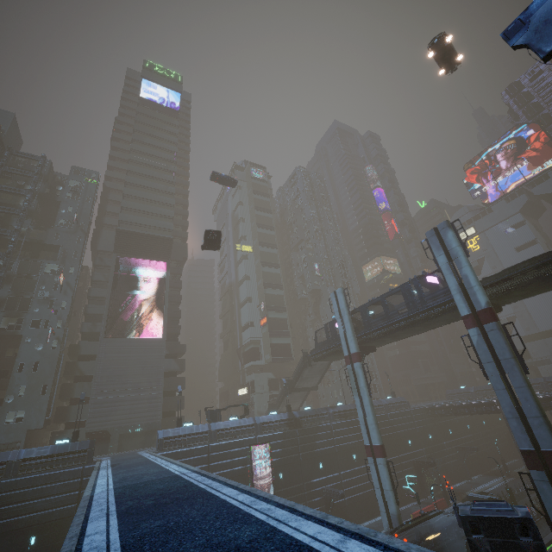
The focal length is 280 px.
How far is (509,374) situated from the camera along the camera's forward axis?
1875cm

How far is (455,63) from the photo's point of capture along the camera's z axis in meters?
27.6

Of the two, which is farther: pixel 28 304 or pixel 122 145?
pixel 122 145

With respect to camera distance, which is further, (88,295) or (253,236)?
(253,236)

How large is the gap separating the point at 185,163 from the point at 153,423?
57366 mm

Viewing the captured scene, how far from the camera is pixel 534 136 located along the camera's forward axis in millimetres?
73188

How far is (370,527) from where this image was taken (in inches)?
1368

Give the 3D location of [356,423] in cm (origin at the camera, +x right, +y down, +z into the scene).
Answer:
(1236, 2254, 4231)

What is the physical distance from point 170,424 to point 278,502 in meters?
42.9

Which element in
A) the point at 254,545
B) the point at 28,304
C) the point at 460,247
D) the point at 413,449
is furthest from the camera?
the point at 413,449

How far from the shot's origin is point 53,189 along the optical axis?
4912 centimetres

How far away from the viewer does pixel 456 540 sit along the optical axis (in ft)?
77.0

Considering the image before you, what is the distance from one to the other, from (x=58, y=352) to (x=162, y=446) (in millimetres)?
22086

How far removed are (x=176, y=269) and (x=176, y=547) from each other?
53089mm

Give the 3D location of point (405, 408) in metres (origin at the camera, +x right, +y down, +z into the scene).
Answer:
(23.38, 23.85, 49.72)

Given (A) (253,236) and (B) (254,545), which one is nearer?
(B) (254,545)

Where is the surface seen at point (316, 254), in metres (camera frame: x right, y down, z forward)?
(11.37, -6.24, 78.25)

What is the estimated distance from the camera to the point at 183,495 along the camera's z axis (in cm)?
939

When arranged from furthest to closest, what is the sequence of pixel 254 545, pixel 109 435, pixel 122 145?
pixel 122 145, pixel 109 435, pixel 254 545

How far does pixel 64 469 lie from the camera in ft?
84.7

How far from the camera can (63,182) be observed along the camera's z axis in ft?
176

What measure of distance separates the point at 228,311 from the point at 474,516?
6959cm

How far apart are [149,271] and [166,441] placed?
4395 cm
